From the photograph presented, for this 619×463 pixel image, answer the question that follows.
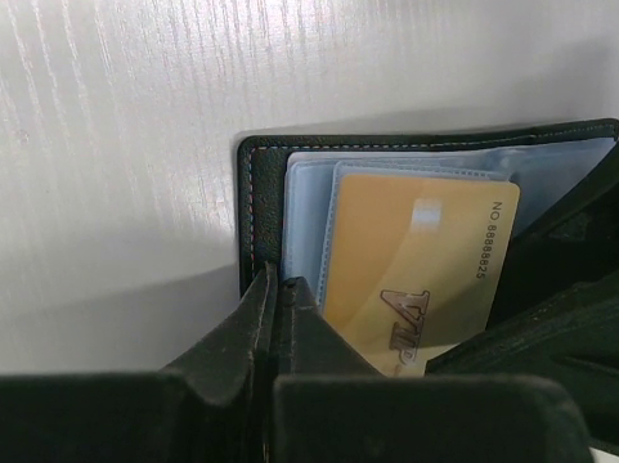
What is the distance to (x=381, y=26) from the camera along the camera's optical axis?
0.488 ft

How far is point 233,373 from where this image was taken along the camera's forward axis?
78mm

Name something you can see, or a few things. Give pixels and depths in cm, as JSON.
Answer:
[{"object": "tan-gold credit card", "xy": [415, 269], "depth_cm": 14.9}]

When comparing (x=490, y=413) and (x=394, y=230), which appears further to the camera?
(x=394, y=230)

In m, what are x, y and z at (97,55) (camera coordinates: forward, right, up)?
(0.116, -0.050, 0.041)

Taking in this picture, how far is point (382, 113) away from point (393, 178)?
1.09 inches

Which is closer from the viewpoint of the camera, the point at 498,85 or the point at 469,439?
the point at 469,439

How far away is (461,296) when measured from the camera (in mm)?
154

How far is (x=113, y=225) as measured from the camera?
0.127m

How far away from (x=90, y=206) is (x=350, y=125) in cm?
7.7

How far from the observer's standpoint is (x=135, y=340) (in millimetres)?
138

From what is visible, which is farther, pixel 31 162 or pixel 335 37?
pixel 335 37

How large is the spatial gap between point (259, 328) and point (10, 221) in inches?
2.58

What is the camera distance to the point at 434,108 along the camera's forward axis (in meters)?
0.166

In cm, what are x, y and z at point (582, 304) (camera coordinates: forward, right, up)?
(11.9, 6.5, -1.7)

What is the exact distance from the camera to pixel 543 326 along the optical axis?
0.123m

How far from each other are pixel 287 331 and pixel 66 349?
0.219 feet

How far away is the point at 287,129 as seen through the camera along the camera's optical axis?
0.143m
